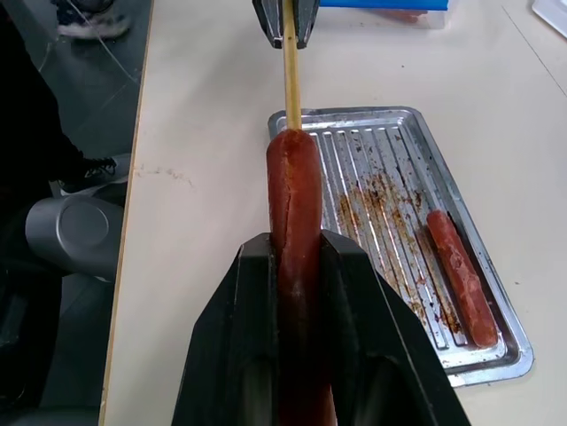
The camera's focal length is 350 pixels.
What depth does the camera see the spot at pixel column 376, row 161 at? Use a full sentence.
Answer:
From the lens, the spot at pixel column 376, row 161 is about 27.9 centimeters away.
Which is closer to where the photo was taken from, the spot at pixel column 199, row 26 or the spot at pixel column 242, row 127? Use a full sentence.
Answer:
Looking at the spot at pixel column 199, row 26 and the spot at pixel column 242, row 127, what sits nearer the lens is the spot at pixel column 242, row 127.
Depth to the spot at pixel column 151, row 214, please. Use a full sentence.
Answer:
The spot at pixel column 151, row 214 sits 26.4 centimeters from the camera.
distance camera the spot at pixel column 457, row 238
Use a full sentence.
Answer:
From the lens, the spot at pixel column 457, row 238 is about 23.4 centimeters away.
What's the spatial distance between the spot at pixel column 199, row 26 and the spot at pixel column 242, row 127? Use a full sentence.
Answer:
In the real scene, the spot at pixel column 199, row 26 and the spot at pixel column 242, row 127 are separated by 15.8 centimeters, point to point.
Is the spot at pixel column 280, row 297 nearer to the camera than the spot at pixel column 55, row 228, or the other way round? Use a full sentence.
Answer:
In the comparison between the spot at pixel column 55, row 228 and the spot at pixel column 280, row 297, the closer to the camera is the spot at pixel column 280, row 297.
